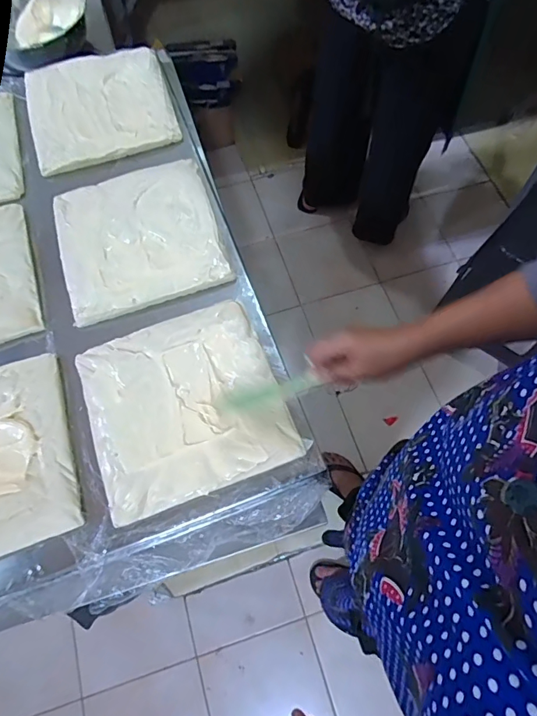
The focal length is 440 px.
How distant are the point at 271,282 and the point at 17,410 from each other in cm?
112.6

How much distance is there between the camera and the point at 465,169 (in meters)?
1.92

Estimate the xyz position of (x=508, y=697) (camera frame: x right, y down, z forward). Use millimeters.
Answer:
(96, 135, 177)

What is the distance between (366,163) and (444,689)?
5.295 feet

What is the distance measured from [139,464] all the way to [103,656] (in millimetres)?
966

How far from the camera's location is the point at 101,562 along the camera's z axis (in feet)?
1.78

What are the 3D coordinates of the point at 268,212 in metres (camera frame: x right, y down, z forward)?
(0.001, -0.580, 1.764)

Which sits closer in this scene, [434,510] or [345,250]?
[434,510]

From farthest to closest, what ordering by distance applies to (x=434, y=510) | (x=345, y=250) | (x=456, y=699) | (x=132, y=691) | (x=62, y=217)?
(x=345, y=250) > (x=132, y=691) > (x=62, y=217) > (x=434, y=510) > (x=456, y=699)

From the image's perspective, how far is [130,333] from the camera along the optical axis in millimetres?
671

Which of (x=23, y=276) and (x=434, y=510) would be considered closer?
(x=434, y=510)

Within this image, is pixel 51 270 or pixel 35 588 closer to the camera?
pixel 35 588

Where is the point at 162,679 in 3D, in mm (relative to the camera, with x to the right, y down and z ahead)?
(-281, 854, 1174)

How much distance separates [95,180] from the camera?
30.75 inches

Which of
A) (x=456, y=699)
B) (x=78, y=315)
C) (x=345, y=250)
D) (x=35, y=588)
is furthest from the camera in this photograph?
(x=345, y=250)

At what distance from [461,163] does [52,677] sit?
7.621 ft

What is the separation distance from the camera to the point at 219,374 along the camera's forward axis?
611mm

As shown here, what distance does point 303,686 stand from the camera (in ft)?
3.85

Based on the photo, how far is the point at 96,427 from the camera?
1.948 feet

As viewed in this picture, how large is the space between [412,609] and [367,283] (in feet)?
4.96

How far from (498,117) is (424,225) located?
875 millimetres

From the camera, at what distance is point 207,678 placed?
1.18 meters

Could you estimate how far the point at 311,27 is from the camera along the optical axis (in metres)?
1.52
